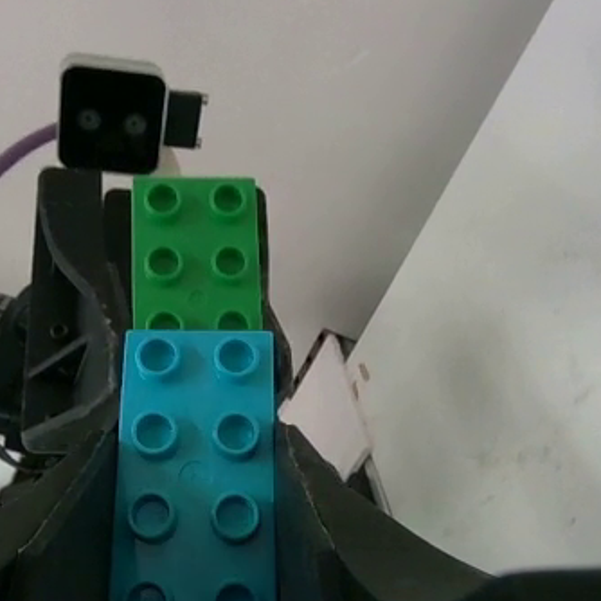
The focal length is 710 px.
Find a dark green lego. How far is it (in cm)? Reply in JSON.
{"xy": [193, 225], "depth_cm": 16.4}
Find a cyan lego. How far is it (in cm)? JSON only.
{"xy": [193, 533], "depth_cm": 13.2}
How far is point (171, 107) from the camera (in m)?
0.289
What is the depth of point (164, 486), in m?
0.136
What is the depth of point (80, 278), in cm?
20.6
